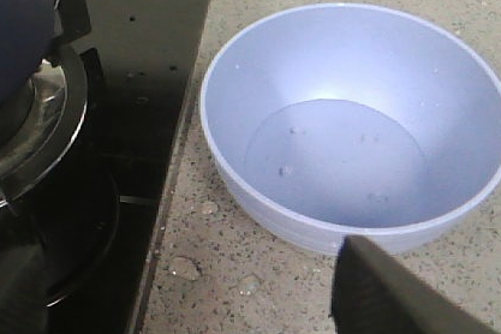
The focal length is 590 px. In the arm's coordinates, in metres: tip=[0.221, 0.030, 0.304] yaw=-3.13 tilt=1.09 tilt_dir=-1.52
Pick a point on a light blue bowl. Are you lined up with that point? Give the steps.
Light blue bowl: pixel (357, 124)
Spot straight below the gripper: below the picture
Gap right in the picture ≈ 0.091 m
Gap up in the picture ≈ 0.185 m
Picture right, in the arm's axes = (cos(yaw), sin(yaw)) = (cos(-3.13), sin(-3.13)) = (-1.000, -0.012)
Picture up, in the arm's axes = (-sin(yaw), cos(yaw)) = (0.012, -1.000)
Move = gap right × picture right + gap up × picture up = 0.091 × (-1.000, -0.012) + 0.185 × (0.012, -1.000) = (-0.089, -0.186) m
New position = tip + move = (0.221, 0.030) + (-0.089, -0.186) = (0.132, -0.156) m
Length of the move = √((-0.089)² + (-0.186)²) = 0.206 m
Lined up (within 0.02 m)? 0.206 ≥ 0.02, so no
